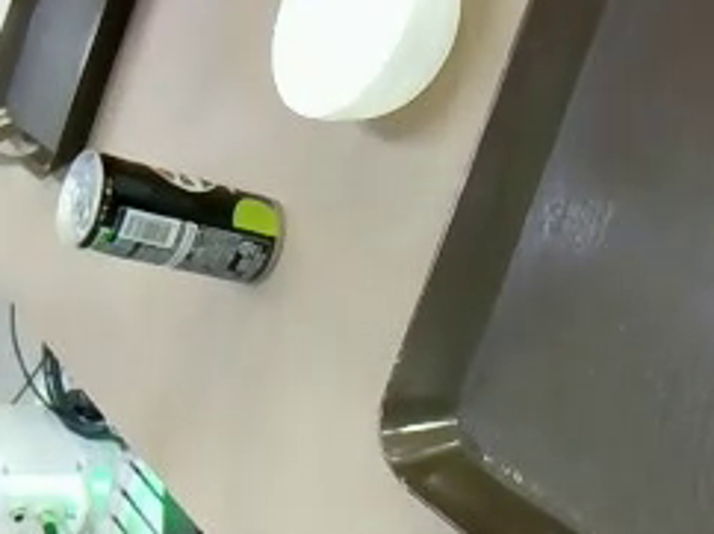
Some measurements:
Would you mind estimating how wide the can at pixel (122, 207) is?
A) 4.8 centimeters B) 1.4 centimeters C) 0.8 centimeters D) 2.6 centimeters
A

Say the depth of the white bowl at pixel (370, 1).
A) 98.2 centimeters B) 201.9 centimeters C) 47.8 centimeters
C

